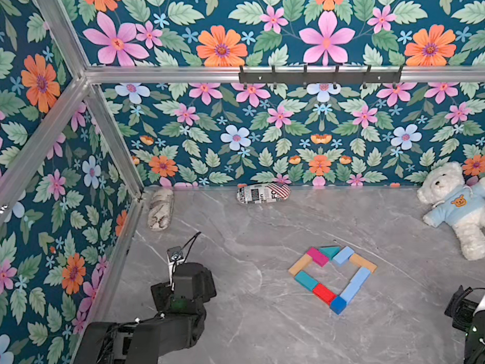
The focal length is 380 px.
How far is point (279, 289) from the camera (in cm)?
99.8
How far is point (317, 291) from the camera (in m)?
0.990
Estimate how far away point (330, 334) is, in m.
0.923
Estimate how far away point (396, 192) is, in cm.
122.8
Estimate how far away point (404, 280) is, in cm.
101.9
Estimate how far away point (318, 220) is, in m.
1.152
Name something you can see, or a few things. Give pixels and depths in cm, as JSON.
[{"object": "magenta rectangular block", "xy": [318, 257], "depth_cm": 105.0}, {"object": "teal rectangular block", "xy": [303, 277], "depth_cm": 101.7}, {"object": "white teddy bear blue shirt", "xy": [458, 202], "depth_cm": 107.1}]
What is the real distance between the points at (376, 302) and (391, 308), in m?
0.040
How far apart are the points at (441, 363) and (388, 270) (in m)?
0.265
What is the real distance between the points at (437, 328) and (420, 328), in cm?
4.2
